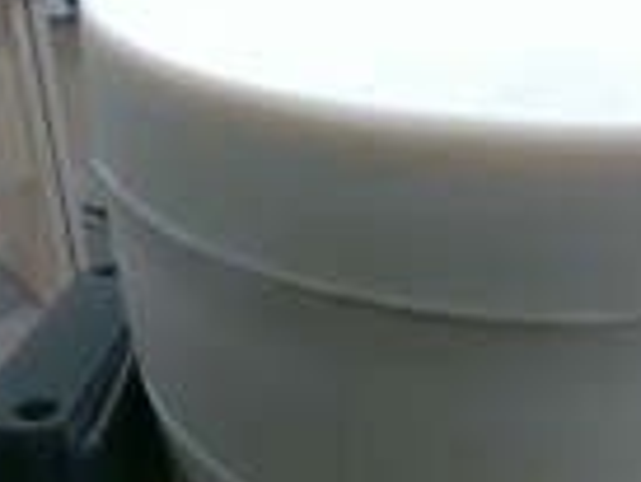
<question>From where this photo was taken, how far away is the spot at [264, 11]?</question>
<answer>0.057 m</answer>
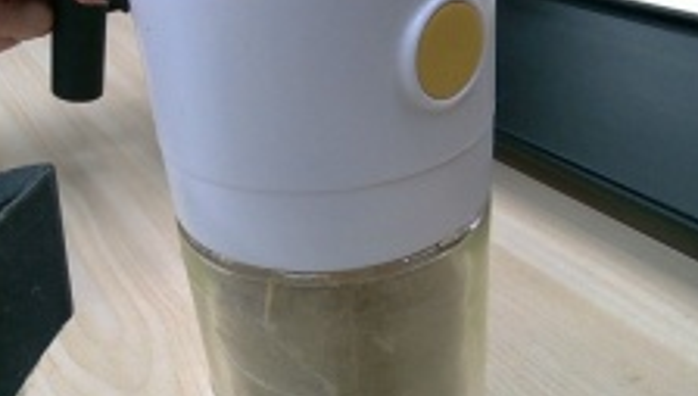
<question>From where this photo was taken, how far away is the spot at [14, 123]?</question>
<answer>0.379 m</answer>
